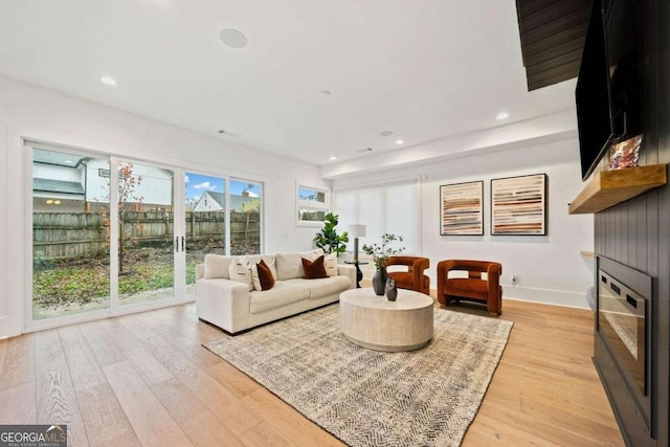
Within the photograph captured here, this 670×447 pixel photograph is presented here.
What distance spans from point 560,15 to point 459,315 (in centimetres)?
321

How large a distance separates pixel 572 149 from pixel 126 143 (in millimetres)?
6605

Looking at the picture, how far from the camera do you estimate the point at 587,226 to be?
4043 millimetres

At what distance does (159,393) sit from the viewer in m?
1.98

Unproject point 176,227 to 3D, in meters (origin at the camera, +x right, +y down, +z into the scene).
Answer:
(-2.59, 0.07, 4.48)

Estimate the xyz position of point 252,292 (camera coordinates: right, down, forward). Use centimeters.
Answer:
(-100, 84, 334)

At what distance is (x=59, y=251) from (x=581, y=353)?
19.6ft

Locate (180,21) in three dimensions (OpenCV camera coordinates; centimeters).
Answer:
(-125, -164, 222)

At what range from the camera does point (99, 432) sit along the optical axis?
1601mm

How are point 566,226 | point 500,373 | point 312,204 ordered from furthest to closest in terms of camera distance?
point 312,204, point 566,226, point 500,373

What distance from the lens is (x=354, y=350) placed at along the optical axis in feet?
8.70

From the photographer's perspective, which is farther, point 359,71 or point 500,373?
point 359,71

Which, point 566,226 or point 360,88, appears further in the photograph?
point 566,226

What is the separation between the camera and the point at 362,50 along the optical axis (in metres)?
2.57

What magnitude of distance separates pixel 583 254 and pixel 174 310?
5.90m

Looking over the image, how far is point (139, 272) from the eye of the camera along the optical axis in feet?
13.5

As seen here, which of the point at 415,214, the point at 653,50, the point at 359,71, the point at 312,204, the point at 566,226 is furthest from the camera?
the point at 312,204

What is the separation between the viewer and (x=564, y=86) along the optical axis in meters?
3.19

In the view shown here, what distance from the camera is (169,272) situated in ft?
14.5

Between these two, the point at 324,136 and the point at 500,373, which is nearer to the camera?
the point at 500,373

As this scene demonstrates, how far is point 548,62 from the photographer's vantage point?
2.28m

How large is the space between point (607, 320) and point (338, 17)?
9.92ft

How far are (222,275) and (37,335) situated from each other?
2020mm
